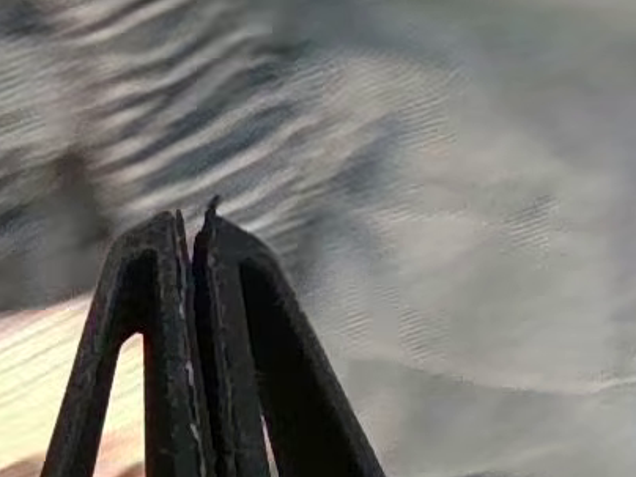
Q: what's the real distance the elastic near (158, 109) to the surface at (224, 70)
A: 0.6 inches
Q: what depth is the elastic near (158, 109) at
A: 7.4 inches
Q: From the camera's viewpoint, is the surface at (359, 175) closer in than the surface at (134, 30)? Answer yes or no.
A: No
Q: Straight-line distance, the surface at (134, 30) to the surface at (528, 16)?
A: 3.2 inches
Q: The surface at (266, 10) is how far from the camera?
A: 7.7 inches
